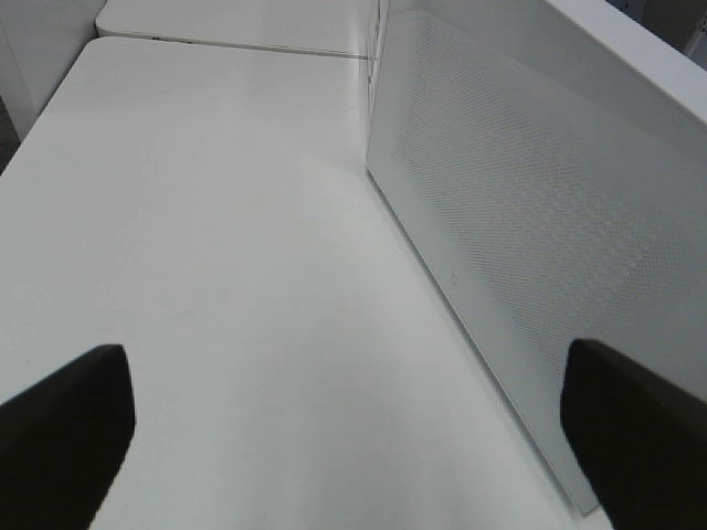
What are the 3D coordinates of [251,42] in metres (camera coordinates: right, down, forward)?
(-0.128, -0.254, 0.700)

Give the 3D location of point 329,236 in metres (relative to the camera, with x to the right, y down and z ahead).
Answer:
(-0.020, -0.004, 0.492)

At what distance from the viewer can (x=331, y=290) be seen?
17.79 inches

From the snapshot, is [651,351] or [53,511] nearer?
[53,511]

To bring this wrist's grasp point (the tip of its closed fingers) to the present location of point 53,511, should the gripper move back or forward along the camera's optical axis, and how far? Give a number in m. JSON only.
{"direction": "back", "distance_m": 0.030}

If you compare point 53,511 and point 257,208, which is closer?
point 53,511

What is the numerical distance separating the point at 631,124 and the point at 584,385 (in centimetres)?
17.3

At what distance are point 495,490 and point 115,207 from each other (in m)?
0.386

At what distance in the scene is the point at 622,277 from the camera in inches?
10.61

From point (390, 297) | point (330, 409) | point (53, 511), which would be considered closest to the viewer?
point (53, 511)

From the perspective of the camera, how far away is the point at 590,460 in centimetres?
11.1

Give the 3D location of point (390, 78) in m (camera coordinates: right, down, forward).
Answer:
(0.033, -0.135, 0.456)

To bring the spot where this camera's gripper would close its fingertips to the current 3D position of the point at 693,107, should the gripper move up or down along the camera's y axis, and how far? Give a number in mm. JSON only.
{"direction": "up", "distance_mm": 84}

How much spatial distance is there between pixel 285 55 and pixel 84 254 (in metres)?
0.366

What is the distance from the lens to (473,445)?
0.374 metres

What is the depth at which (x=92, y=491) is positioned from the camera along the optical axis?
103 millimetres

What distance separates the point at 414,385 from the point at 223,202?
0.800 ft

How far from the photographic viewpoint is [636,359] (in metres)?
0.272

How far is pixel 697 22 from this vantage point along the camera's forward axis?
0.613m

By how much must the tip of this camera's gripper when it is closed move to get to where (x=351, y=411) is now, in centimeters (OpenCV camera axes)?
(0.0, 8.8, 26.2)

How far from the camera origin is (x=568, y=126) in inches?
11.03

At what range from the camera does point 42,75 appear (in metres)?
0.578

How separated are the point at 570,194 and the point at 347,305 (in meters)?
0.208

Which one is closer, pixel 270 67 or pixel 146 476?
pixel 146 476

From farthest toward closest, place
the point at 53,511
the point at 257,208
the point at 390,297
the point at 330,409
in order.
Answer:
the point at 257,208 > the point at 390,297 > the point at 330,409 > the point at 53,511

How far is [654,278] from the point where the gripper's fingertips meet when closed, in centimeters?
19.1

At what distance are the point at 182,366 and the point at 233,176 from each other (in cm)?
20.8
